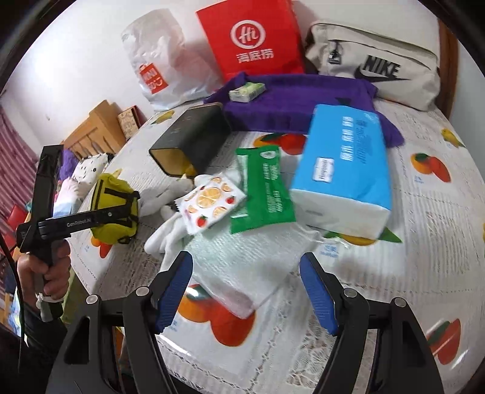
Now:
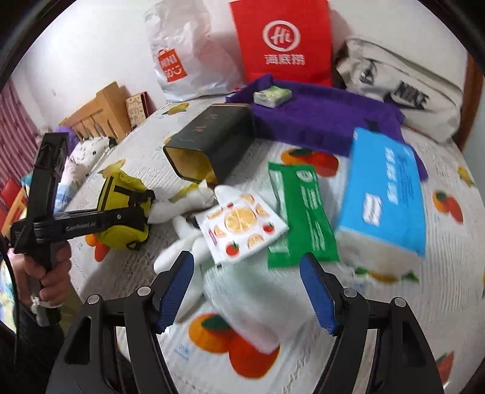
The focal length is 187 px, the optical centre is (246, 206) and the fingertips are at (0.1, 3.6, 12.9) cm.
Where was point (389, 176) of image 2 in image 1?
[344, 139]
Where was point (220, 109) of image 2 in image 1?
[195, 110]
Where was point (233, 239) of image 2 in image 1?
[202, 213]
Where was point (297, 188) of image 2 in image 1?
[260, 165]
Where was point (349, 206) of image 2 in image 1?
[301, 171]
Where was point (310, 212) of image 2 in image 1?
[269, 183]
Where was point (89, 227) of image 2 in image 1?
[86, 223]
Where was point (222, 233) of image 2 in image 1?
[194, 210]
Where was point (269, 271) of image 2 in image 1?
[233, 236]
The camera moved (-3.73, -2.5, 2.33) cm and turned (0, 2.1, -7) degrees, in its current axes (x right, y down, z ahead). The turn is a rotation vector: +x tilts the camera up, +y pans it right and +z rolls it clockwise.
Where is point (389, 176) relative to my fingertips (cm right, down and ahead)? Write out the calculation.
Same point in image 1: (344, 139)
Lens distortion: too large to triangulate
Depth: about 13.7 cm
Right of the camera: about 13.5 cm
Down from the camera: about -2.8 cm
From the fingertips = (right, down, depth) - fingertips = (13.5, -2.8, 13.7) - (0.1, 3.6, 12.9) = (13.4, -6.4, 0.8) cm
If I closed now, would that point be between the fingertips? no
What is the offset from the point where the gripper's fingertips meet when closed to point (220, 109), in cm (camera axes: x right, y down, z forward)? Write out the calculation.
Same point in image 1: (195, 110)
Lens distortion: too large to triangulate
Depth: about 25.0 cm
Right of the camera: about -3.9 cm
Down from the camera: about -14.4 cm
From the fingertips = (right, down, depth) - fingertips = (-3.9, -14.4, 25.0) - (0.1, 3.6, 12.9) = (-4.0, -18.0, 12.1) cm
If I closed now, would that point be between the fingertips? no
